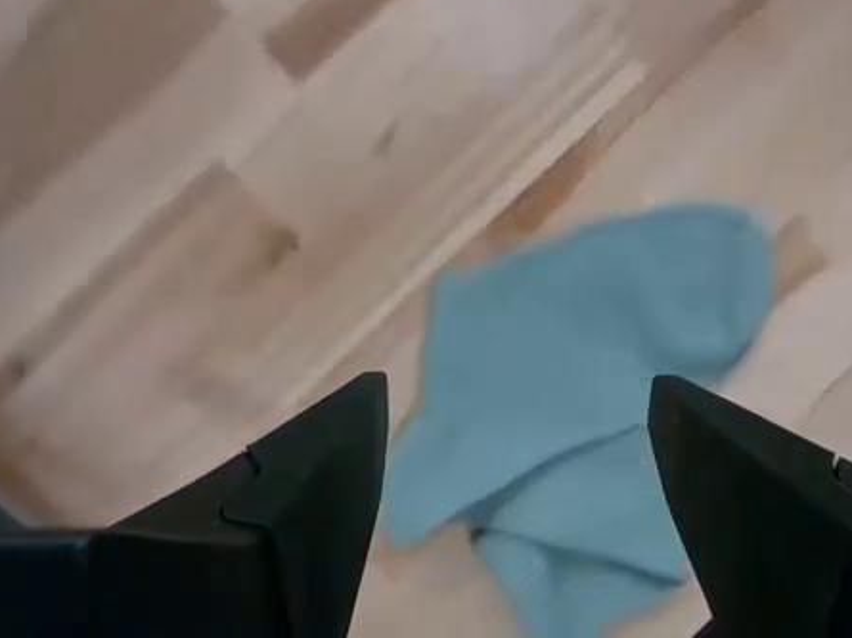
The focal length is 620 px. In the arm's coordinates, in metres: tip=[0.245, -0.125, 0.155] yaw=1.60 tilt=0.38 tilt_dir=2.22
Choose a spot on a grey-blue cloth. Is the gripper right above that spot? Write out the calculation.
Grey-blue cloth: at (628, 303)
Where the gripper would land: (369, 299)
Gap right in the image ≈ 0.112 m
Gap up in the image ≈ -0.005 m
Image right, in the arm's axes = (cos(yaw), sin(yaw)) = (cos(1.60), sin(1.60)) = (-0.029, 1.000)
Image up, in the arm's axes = (-sin(yaw), cos(yaw)) = (-1.000, -0.029)
Move = gap right × image right + gap up × image up = 0.112 × (-0.029, 1.000) + (-0.005) × (-1.000, -0.029) = (0.002, 0.112) m
Goal = tip + move = (0.245, -0.125) + (0.002, 0.112) = (0.247, -0.013) m
Length of the move = √(0.002² + 0.112²) = 0.112 m
Lined up (within 0.02 m)? 0.112 ≥ 0.02, so no
